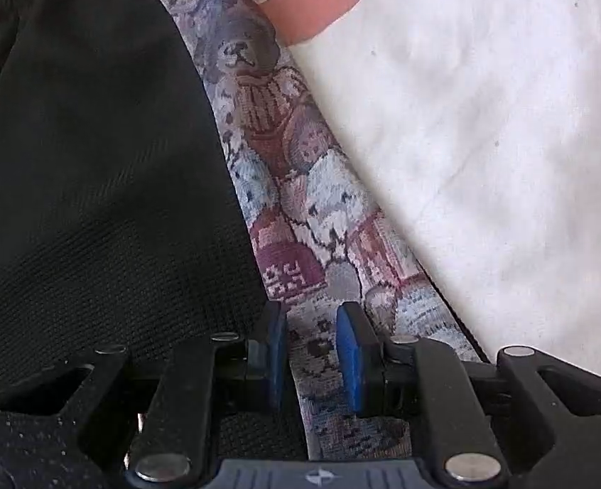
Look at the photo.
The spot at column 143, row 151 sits 21.9 cm from the camera.
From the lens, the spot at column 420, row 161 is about 18.8 cm away.
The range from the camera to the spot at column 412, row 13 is 21.8 cm.
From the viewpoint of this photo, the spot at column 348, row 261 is 16.9 cm away.
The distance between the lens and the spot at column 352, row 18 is 23.1 cm.
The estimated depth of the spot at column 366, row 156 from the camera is 19.7 cm.
